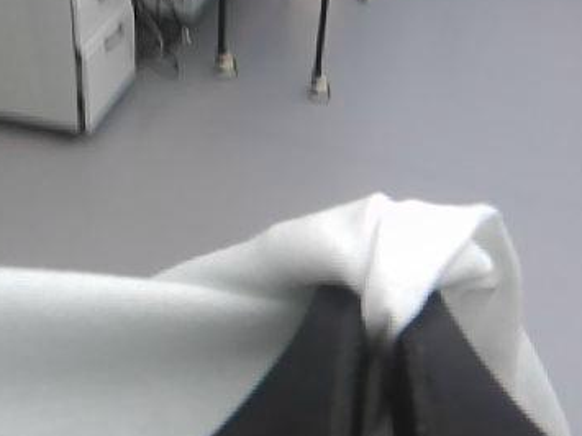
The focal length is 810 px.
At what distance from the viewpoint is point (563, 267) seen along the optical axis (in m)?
2.277

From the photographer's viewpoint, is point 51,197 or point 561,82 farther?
point 561,82

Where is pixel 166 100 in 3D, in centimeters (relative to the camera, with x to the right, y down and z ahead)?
(-42.8, -40.4, 281.3)

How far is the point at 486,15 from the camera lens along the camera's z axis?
3.594 m

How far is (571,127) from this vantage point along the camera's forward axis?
9.409ft

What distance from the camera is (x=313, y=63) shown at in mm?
3114

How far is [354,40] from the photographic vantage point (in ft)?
10.816

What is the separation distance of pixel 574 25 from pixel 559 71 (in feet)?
1.711

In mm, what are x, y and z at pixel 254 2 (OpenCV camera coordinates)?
(-162, -941, 3493)

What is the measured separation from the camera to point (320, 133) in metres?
2.732

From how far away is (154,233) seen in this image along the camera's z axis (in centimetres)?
227.0

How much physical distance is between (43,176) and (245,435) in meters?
2.462

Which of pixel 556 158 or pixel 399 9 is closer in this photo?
pixel 556 158

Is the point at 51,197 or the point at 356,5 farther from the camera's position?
the point at 356,5

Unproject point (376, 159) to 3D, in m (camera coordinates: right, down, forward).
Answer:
(0.278, -0.189, 2.635)

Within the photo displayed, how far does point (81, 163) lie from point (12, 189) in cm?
21.2

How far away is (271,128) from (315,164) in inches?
9.50

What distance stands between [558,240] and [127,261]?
1.227m

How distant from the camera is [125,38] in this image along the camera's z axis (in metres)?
2.709

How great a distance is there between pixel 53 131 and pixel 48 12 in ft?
1.416

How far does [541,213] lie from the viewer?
2461 mm
